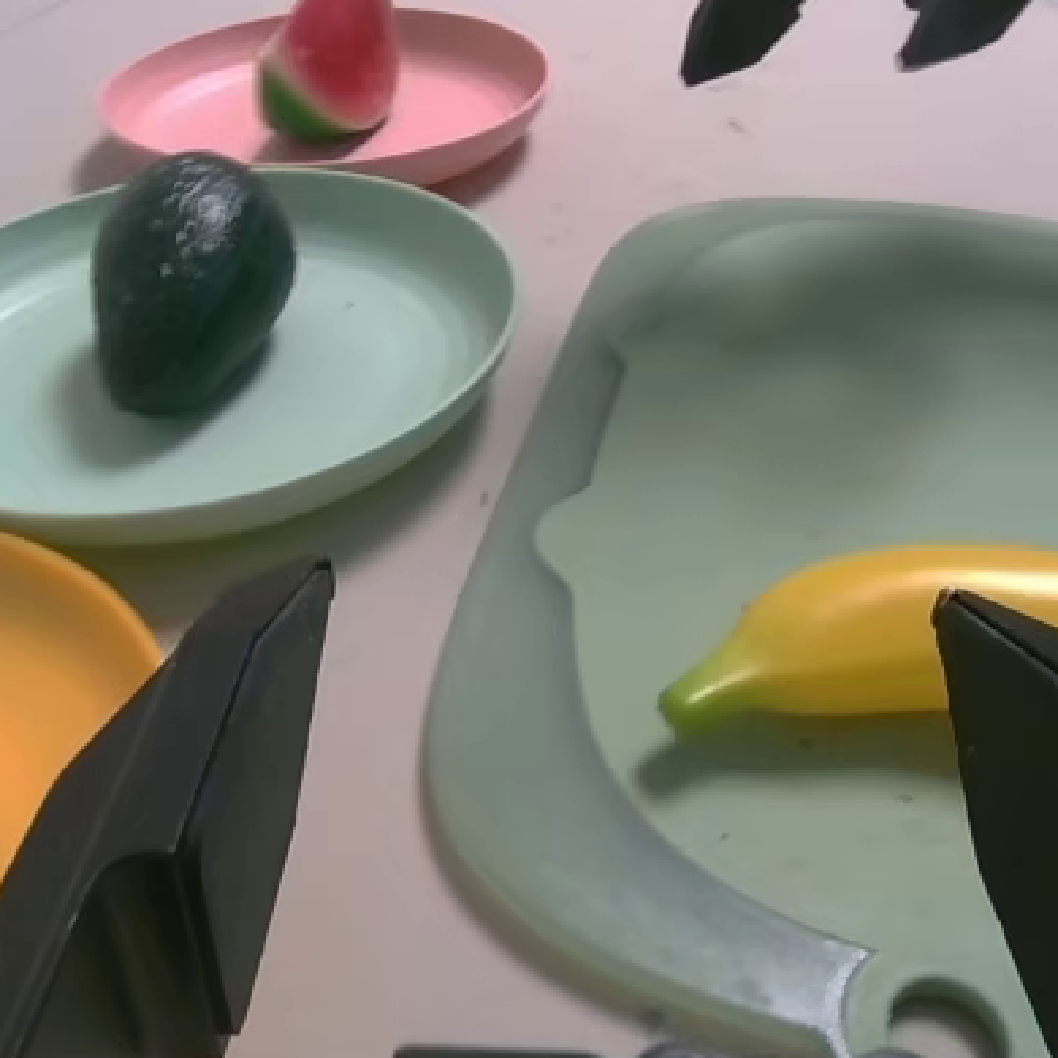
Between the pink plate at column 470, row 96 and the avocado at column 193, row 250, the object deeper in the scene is the pink plate.
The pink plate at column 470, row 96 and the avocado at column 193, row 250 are 24 cm apart.
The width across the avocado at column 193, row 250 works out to 6 cm.
